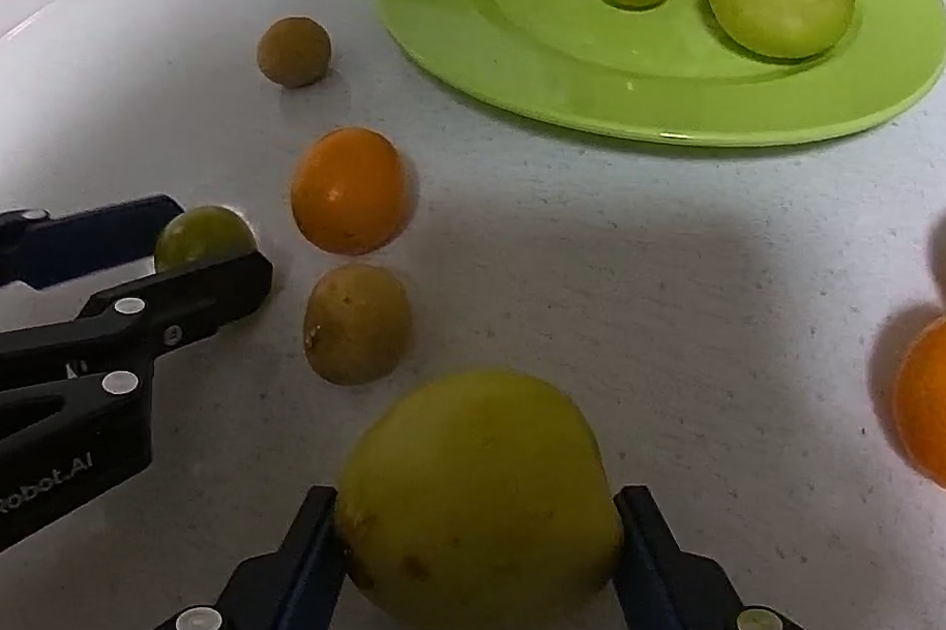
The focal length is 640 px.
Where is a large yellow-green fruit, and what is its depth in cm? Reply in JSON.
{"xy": [477, 520], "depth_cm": 9.2}
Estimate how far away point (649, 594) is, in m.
0.09
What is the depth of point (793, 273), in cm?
15.1
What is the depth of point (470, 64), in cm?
18.4
